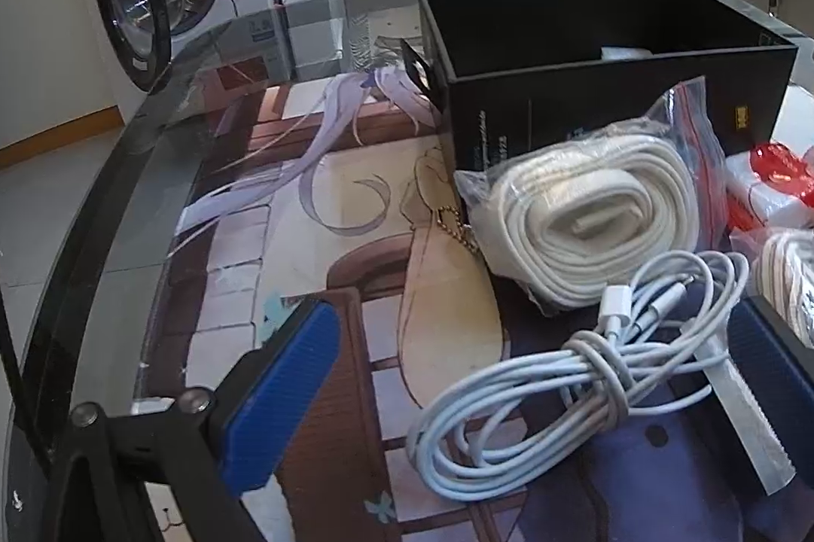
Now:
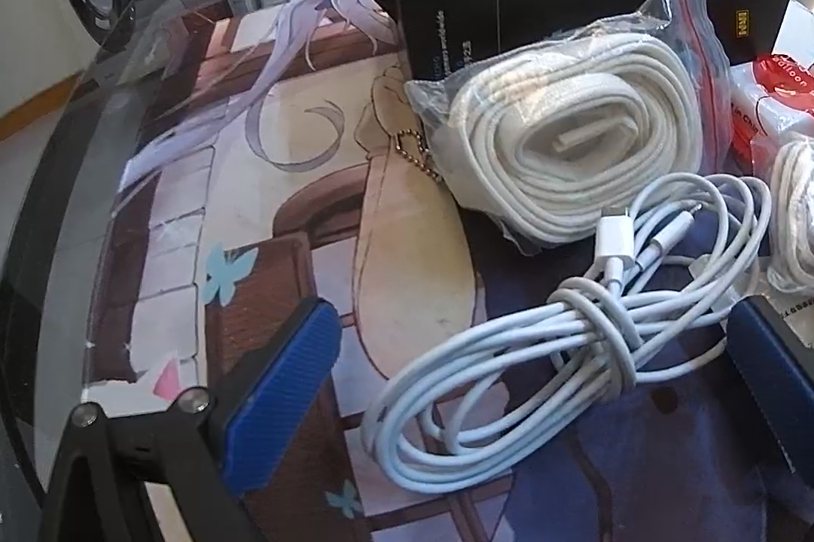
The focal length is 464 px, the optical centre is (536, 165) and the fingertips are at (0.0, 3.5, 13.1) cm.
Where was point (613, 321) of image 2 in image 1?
[611, 365]
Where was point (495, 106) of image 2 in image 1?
[527, 195]
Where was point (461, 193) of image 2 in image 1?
[494, 262]
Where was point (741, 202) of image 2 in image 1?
[724, 272]
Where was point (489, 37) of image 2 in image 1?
[521, 132]
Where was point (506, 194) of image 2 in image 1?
[533, 266]
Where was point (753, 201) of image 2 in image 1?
[734, 270]
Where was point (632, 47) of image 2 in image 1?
[639, 148]
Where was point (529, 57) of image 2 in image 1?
[555, 155]
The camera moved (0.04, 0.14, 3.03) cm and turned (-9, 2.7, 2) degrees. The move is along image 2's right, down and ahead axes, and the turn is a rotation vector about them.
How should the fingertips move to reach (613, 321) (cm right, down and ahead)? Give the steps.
Same point in image 1: (611, 365)
Lens distortion: too large to triangulate
Estimated depth ~ 9.8 cm
Right of the camera ~ 1.7 cm
Down from the camera ~ 3.5 cm
From the fingertips = (right, down, depth) - fingertips = (1.7, 3.5, 9.8) - (0.0, 3.5, 13.1) = (1.7, 0.0, -3.3) cm
Between the fingers? maybe
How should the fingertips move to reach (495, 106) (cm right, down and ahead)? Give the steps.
Same point in image 1: (527, 195)
Lens distortion: small
Without the rotation = (527, 195) rotated by (9, -2.7, -2) degrees = (505, 123)
Disparity in y = 123 - 106 = 17 px
Pixels from centre = 123 - 165 = -42 px
Depth = (focal length * move down - pixels from centre * move ahead) / disparity = (464 * 0.14 - (-42) * 3.03) / 17 = (64.96 - (-127.26)) / 17 = 192.22 / 17 = 11.3 cm
Right of the camera = (x - centre x) * depth / focal length = (495 - 536) * 11.3 / 464 = -1.0 cm
Down from the camera = (y - centre y) * depth / focal length = (106 - 165) * 11.3 / 464 = -1.4 cm
From the fingertips = (right, down, depth) - fingertips = (-1.0, -1.4, 11.3) - (0.0, 3.5, 13.1) = (-1.0, -4.9, -1.8) cm
Between the fingers? no
